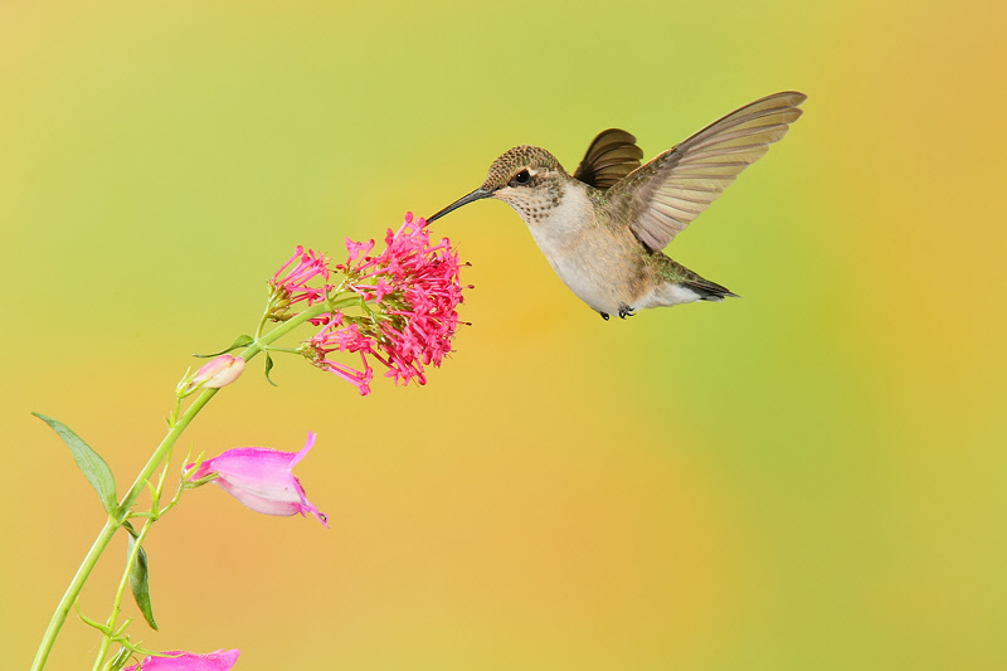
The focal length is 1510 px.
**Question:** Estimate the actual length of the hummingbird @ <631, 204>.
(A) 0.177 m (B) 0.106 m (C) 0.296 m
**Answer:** B

